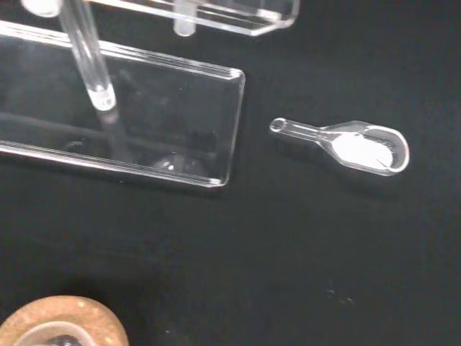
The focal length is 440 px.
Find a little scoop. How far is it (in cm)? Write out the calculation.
Position in the image: (375, 149)
Edges: (271, 123), (408, 157)
Apparent span = sqrt((408 - 271)^2 + (157 - 123)^2) = 141 px
Real span ≈ 10.7 cm
Distance from the camera = focal length * real span / apparent span = 440 * 10.7 / 141 = 33.4 cm
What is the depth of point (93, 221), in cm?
30.5
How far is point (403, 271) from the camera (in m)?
0.325
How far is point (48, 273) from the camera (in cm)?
29.2
